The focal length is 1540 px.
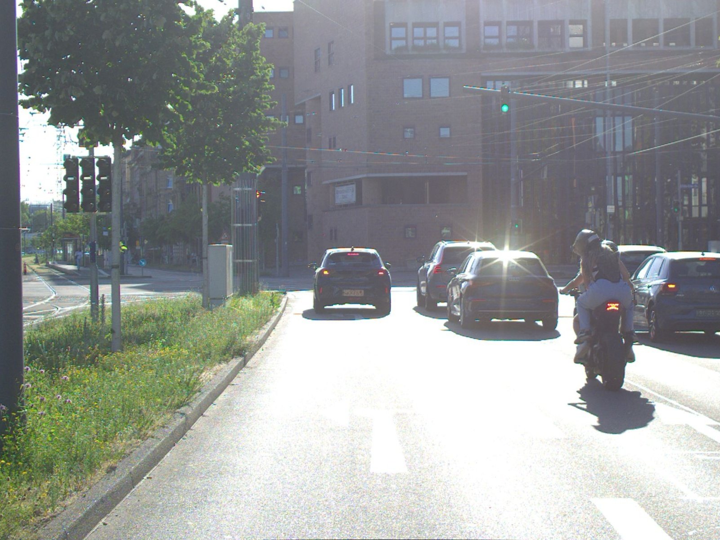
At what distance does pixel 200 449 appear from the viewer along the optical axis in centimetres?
1132

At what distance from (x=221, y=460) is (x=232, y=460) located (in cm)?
13

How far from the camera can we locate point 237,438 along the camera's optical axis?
12094mm

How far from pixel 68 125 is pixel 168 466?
7645 mm

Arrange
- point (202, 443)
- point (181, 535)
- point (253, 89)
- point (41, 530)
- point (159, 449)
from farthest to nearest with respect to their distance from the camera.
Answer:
point (253, 89), point (202, 443), point (159, 449), point (181, 535), point (41, 530)

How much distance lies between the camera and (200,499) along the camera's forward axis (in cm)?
918

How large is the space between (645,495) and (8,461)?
12.6 ft

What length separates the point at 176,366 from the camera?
1675 centimetres

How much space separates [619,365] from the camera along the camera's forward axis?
1580 cm

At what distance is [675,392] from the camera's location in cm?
1624

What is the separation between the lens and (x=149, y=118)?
17.7m

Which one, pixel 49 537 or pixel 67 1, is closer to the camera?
pixel 49 537

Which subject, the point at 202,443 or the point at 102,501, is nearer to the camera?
the point at 102,501

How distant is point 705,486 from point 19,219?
477 cm

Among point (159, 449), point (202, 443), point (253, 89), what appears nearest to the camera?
point (159, 449)

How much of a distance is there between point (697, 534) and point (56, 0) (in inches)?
468

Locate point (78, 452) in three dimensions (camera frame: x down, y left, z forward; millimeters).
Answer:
(1166, 1808, 9941)

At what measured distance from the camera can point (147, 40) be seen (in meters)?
16.9

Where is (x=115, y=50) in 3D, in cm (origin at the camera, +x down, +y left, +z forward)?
(-244, 273, 1729)

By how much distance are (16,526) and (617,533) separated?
3.15 meters

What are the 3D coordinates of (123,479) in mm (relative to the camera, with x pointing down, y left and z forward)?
(1239, 1402, 9178)

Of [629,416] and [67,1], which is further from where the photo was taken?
[67,1]

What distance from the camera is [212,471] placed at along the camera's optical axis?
10.3 metres
